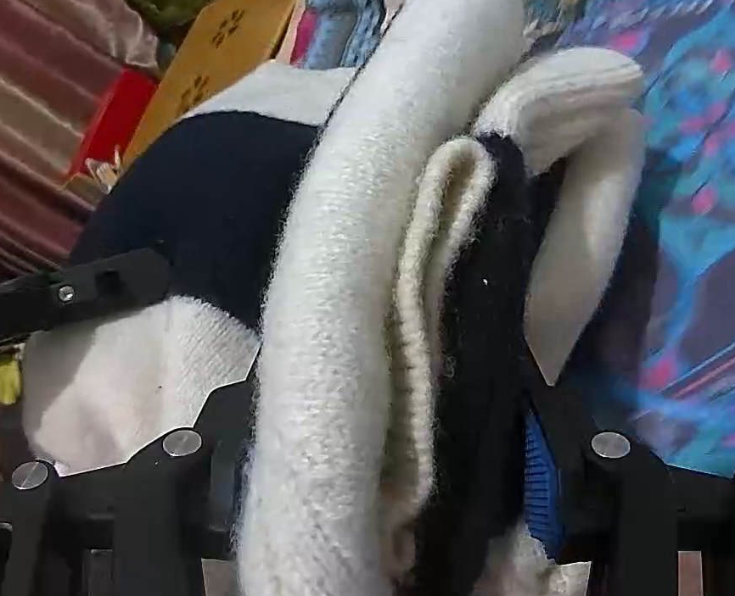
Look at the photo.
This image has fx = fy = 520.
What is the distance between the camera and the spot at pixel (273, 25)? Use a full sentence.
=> Measured from the camera, the spot at pixel (273, 25) is 63.5 cm away.
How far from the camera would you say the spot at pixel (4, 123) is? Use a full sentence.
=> The distance between the lens and the spot at pixel (4, 123) is 127.7 cm.
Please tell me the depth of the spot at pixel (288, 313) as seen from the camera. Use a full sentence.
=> The spot at pixel (288, 313) has a depth from the camera of 8.4 cm.
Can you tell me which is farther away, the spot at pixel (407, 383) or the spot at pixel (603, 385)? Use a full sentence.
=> Measured from the camera, the farther of the spot at pixel (407, 383) and the spot at pixel (603, 385) is the spot at pixel (603, 385).
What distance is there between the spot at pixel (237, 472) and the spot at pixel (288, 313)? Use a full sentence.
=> A straight line from the spot at pixel (237, 472) to the spot at pixel (288, 313) would be 2.8 cm long.
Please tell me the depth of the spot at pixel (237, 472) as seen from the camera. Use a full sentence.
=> The distance between the lens and the spot at pixel (237, 472) is 8.1 cm.
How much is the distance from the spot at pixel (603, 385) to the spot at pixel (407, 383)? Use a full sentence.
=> The actual distance between the spot at pixel (603, 385) and the spot at pixel (407, 383) is close to 10.5 cm.
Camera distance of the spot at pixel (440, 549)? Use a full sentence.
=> The distance from the camera to the spot at pixel (440, 549) is 8.9 cm.
